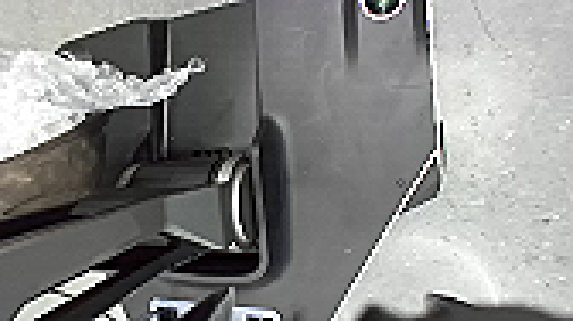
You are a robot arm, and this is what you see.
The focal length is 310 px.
**Question:** So how far away from us is the spot at column 254, row 165 in this picture (cm)? Roughly is fine.
**Answer:** ~39 cm

**Question:** Is the spot at column 312, row 305 or the spot at column 155, row 285 the nearer one?
**Answer:** the spot at column 312, row 305

**Question:** Note to self: check how much farther the spot at column 124, row 15 is from the camera than the spot at column 46, row 93. Report lengths in cm. Roughly is fine.
**Answer:** ~51 cm

